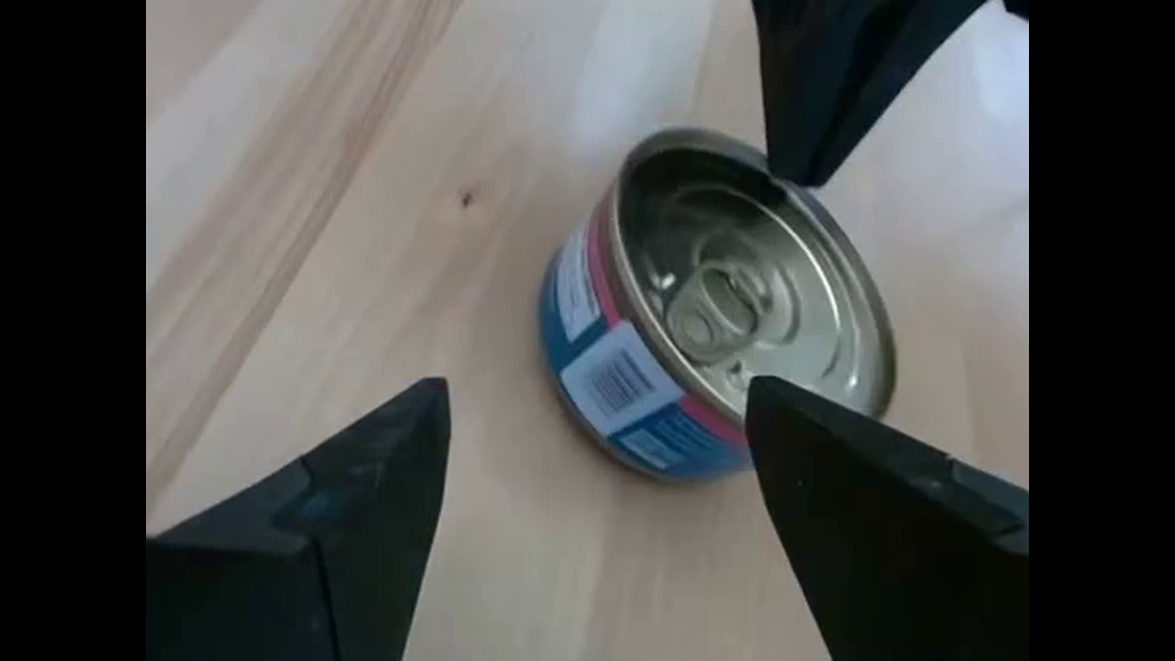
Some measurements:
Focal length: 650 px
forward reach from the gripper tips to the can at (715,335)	4.3cm
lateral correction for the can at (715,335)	right
